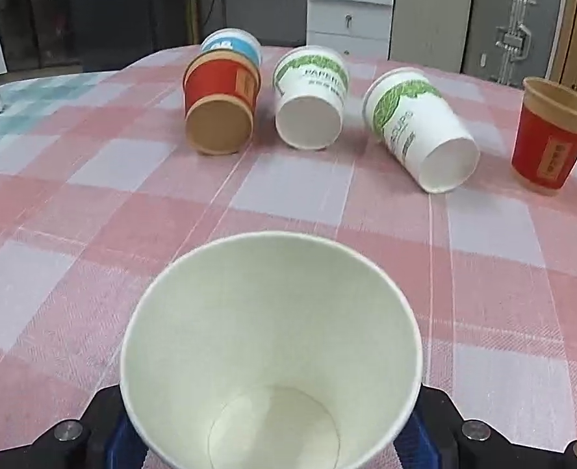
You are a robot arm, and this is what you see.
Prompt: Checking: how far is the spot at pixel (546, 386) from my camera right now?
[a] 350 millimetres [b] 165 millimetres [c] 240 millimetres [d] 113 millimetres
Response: [b]

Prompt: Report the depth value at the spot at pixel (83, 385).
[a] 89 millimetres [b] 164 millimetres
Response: [b]

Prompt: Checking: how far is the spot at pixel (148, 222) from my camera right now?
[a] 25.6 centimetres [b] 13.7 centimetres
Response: [a]

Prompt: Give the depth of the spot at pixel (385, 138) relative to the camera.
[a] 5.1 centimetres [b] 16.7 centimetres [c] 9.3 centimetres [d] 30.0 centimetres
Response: [d]

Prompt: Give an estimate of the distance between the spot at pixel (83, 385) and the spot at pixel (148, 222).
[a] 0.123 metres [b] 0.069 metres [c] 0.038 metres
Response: [a]

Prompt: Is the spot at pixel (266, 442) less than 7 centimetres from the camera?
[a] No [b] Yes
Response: [a]

